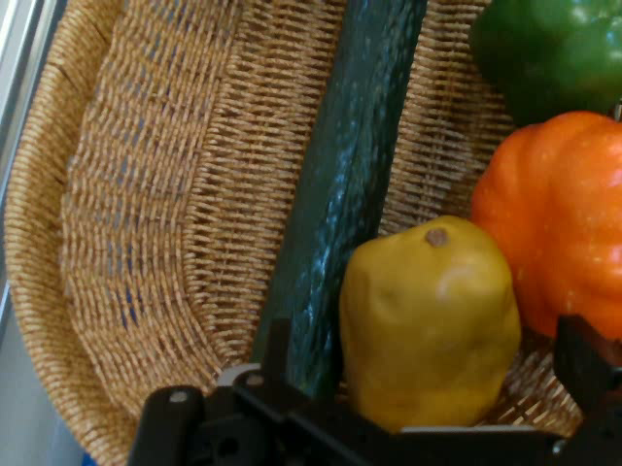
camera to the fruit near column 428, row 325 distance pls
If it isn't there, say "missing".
18 cm.
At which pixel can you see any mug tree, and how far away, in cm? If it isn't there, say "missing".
missing
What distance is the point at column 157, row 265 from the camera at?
27 cm.
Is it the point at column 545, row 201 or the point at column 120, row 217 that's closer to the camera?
The point at column 545, row 201.
